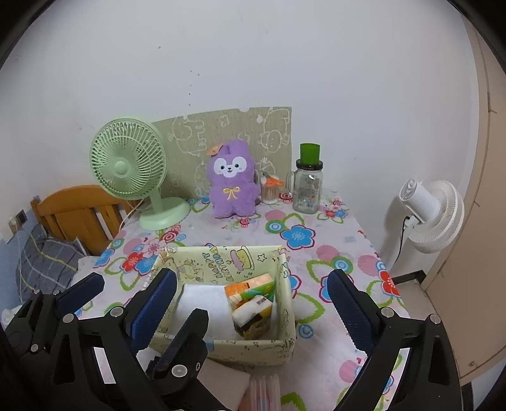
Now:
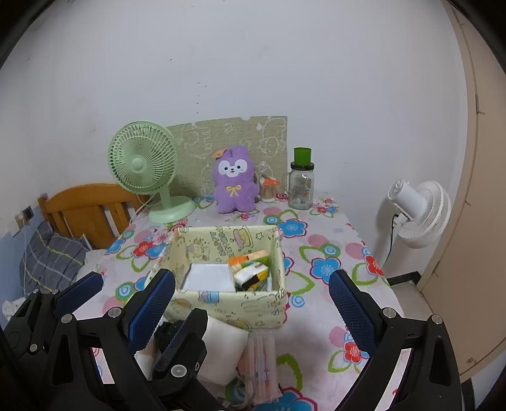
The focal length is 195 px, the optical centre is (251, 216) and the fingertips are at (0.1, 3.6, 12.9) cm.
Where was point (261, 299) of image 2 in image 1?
[265, 350]
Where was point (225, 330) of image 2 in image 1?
[224, 372]
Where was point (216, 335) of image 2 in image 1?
[214, 376]
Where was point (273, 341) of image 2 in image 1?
[277, 381]
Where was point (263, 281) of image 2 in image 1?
[267, 317]
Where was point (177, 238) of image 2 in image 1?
[165, 260]
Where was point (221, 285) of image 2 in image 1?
[218, 312]
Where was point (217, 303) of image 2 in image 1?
[213, 351]
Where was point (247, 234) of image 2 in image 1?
[247, 256]
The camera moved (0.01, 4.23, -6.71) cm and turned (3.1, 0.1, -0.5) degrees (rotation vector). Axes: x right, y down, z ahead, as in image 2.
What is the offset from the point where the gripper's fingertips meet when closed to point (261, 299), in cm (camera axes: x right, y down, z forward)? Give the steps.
Same point in image 1: (265, 350)
Lens distortion: too large to triangulate
Estimated depth ≈ 22.3 cm
Right of the camera ≈ 1.2 cm
Down from the camera ≈ 10.1 cm
Offset = (right, down, depth) − fingertips = (1.2, 10.1, 22.3) − (0.1, 3.6, 12.9) = (1.1, 6.5, 9.4) cm
Is that point where the fingertips would close? no
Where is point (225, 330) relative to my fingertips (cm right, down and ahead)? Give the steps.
Same point in image 1: (224, 372)
Lens distortion: too large to triangulate
Estimated depth ≈ 23.1 cm
Right of the camera ≈ -3.5 cm
Down from the camera ≈ 15.4 cm
Offset = (right, down, depth) − fingertips = (-3.5, 15.4, 23.1) − (0.1, 3.6, 12.9) = (-3.6, 11.8, 10.2) cm
Is that point where the fingertips would close? no
